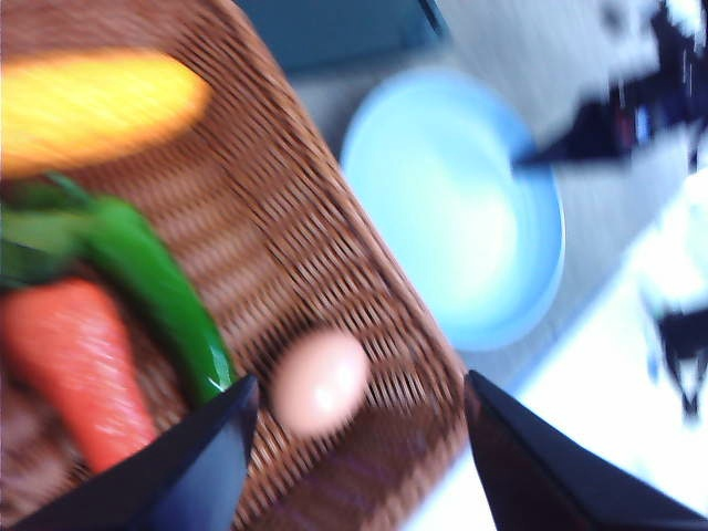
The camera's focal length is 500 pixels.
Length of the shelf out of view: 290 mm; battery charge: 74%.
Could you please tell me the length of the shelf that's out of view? The shelf that's out of view is 290 mm long.
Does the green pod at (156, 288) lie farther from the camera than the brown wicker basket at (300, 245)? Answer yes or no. No.
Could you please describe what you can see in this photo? Two dark gripper fingers reach in from the bottom edge over a brown woven basket holding a pinkish, egg-like object and some yellow, green and red items that look like vegetables. A light blue, round dish or bowl sits beside the basket, with part of a dark object above it. Some dark, blurry shapes appear at the right against a grey and white background.
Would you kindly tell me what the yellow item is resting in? It is resting in a brown woven basket.
